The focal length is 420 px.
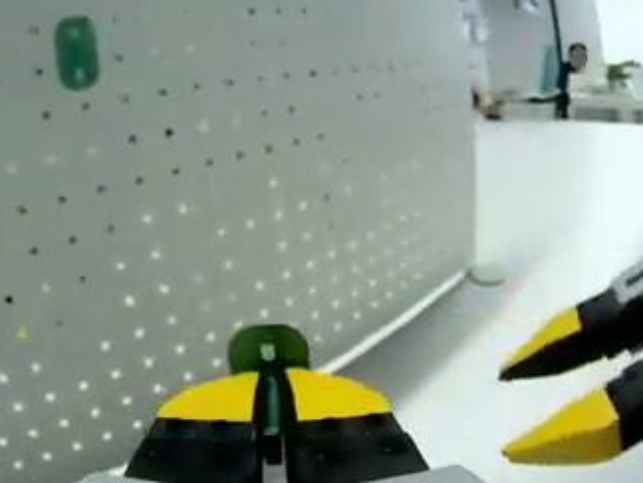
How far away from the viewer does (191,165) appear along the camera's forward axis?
0.267 metres

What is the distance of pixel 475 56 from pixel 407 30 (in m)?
4.126

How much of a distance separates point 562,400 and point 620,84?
347.1cm

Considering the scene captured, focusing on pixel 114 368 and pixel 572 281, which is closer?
pixel 114 368

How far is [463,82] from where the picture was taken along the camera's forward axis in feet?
1.562

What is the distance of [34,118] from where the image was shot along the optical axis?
0.192 m

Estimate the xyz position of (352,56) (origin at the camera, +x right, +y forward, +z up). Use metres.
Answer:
(0.030, 0.343, 0.159)

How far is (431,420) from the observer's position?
0.334m

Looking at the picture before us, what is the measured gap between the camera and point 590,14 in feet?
12.591

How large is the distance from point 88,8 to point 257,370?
0.731 ft

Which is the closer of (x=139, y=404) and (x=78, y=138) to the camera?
(x=78, y=138)

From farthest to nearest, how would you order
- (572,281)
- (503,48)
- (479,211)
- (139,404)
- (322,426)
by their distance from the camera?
1. (503,48)
2. (479,211)
3. (572,281)
4. (139,404)
5. (322,426)

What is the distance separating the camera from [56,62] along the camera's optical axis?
0.191 m

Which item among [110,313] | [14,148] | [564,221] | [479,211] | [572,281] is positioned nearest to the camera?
[14,148]

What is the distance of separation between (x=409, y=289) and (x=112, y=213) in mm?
338

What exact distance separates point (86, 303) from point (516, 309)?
44.6 centimetres

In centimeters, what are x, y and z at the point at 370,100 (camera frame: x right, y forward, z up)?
(4.6, 36.9, 12.7)

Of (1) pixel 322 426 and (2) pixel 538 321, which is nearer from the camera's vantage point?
(1) pixel 322 426

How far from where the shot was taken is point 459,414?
1.096 feet

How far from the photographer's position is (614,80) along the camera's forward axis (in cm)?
271.3

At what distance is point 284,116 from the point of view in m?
0.309

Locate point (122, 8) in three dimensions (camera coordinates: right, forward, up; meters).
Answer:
(-0.120, 0.208, 0.140)

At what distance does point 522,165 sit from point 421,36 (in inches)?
30.43
